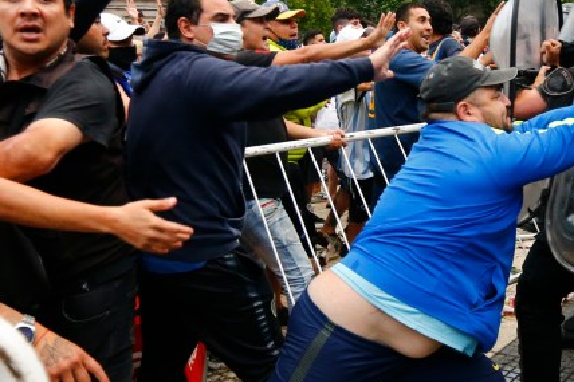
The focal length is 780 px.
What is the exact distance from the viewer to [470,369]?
2736 mm

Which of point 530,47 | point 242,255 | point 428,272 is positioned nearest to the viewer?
point 428,272

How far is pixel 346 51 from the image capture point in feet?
11.0

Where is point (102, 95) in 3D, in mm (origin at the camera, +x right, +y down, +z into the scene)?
(-600, -309, 2667)

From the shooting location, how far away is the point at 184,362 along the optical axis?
3.28m

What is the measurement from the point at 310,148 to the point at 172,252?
2178 millimetres

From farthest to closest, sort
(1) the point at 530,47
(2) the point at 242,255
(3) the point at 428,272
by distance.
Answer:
(1) the point at 530,47, (2) the point at 242,255, (3) the point at 428,272

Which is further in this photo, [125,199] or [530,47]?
[530,47]

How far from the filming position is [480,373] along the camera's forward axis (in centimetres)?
275

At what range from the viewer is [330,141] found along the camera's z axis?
14.4 feet

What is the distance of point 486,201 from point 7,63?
172cm

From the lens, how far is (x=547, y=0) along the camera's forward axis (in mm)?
4319

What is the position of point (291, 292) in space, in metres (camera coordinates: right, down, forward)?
(0.03, 0.51, 3.87)

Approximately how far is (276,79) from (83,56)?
0.68m

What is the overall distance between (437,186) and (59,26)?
1391 millimetres

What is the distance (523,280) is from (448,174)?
3.78 feet

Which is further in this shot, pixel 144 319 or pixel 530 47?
pixel 530 47

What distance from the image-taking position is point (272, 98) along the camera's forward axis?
2.67m

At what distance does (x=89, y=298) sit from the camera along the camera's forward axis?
2716mm

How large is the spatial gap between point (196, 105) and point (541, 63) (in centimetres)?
243

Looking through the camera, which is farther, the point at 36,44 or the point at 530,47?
the point at 530,47

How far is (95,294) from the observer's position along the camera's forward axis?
2.72 meters

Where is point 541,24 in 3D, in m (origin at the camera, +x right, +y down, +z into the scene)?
(1.43, -0.93, 4.34)
